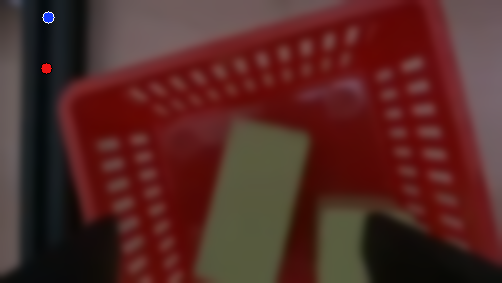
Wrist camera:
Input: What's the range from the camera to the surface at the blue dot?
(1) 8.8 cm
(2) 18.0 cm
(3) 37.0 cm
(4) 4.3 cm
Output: (2)
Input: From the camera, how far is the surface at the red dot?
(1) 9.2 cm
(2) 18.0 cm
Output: (2)
